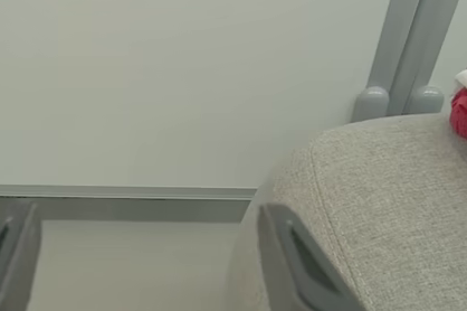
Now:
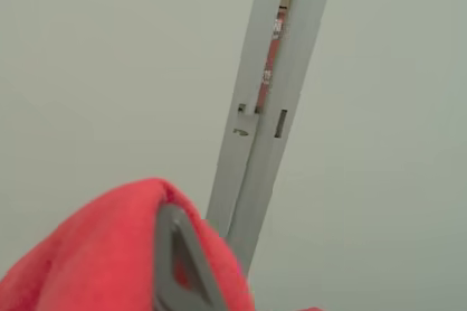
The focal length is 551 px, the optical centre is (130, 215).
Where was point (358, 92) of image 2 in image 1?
out of view
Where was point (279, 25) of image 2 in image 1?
out of view
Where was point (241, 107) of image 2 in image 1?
out of view
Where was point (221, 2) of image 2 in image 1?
out of view
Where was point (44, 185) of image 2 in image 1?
out of view
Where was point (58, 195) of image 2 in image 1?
out of view
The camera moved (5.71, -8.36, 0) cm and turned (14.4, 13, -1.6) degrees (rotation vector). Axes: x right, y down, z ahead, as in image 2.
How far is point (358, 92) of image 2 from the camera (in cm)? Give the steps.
Match in image 1: out of view, so can't triangulate
Depth by eye ≈ 64.7 cm
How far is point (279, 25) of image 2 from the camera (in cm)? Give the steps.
Match in image 1: out of view, so can't triangulate
Depth by eye ≈ 62.3 cm
